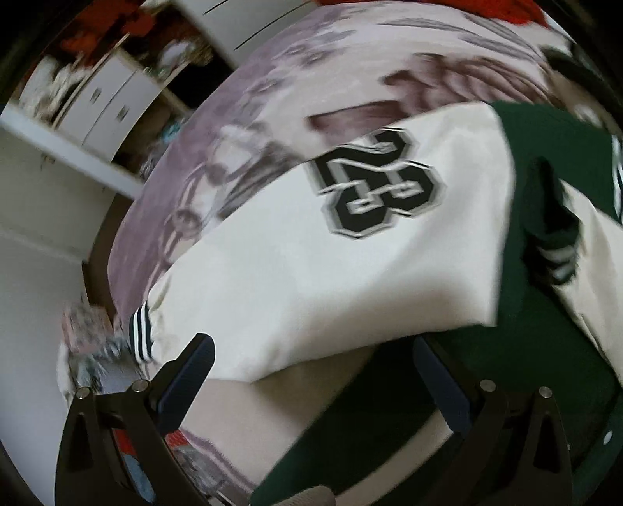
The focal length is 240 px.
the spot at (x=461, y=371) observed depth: 3.0 inches.
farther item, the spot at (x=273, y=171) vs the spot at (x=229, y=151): The spot at (x=229, y=151).
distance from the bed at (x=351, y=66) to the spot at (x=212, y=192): 12.4 inches.
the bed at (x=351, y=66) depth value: 11.8 inches.
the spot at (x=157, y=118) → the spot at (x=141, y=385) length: 50.1 inches.
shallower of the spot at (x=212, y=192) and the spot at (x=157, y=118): The spot at (x=212, y=192).
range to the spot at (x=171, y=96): 30.3 inches.
